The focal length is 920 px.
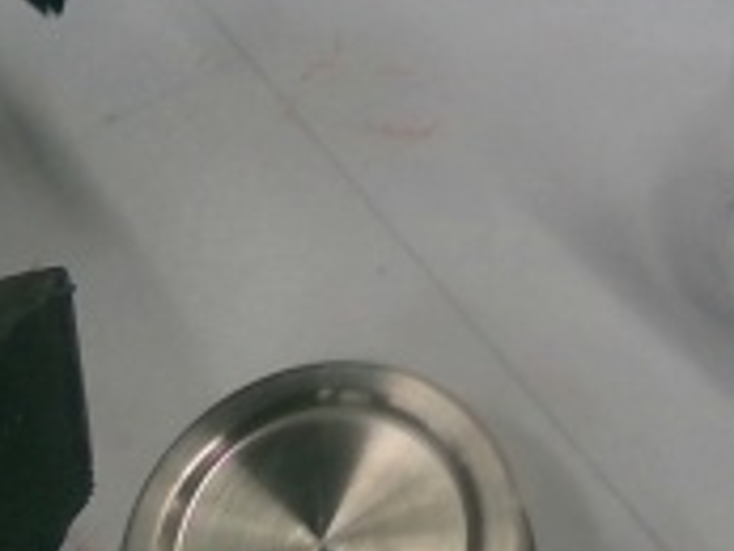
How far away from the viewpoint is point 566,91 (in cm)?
24.0

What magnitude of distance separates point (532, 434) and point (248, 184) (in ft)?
0.333

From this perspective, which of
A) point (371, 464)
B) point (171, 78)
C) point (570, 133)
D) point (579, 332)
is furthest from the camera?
point (171, 78)

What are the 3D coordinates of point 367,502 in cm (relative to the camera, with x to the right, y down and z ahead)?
(0.0, 4.0, 16.3)

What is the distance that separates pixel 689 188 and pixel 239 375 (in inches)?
4.45

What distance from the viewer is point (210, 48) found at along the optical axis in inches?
10.91

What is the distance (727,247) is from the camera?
7.93 inches

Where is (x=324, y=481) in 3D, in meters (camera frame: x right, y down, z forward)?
(-0.007, 0.037, 0.168)

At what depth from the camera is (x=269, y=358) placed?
8.20 inches

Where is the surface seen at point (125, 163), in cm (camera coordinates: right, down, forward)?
(-6.4, -3.1, 25.4)

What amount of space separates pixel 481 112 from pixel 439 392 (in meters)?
0.096

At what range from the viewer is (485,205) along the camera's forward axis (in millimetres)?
222

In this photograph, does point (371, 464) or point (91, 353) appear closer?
point (371, 464)

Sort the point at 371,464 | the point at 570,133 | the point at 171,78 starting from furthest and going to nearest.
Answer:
the point at 171,78
the point at 570,133
the point at 371,464

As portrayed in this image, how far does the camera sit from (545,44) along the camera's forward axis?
253 mm

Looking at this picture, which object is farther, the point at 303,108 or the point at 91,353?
the point at 303,108

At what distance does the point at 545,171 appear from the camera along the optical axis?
22.5cm

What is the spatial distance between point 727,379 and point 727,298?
0.066 ft

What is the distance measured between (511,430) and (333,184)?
0.271ft

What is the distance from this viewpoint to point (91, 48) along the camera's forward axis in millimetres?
288

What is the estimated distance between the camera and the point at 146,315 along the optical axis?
22.2cm

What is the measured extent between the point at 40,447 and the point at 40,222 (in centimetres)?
17.9
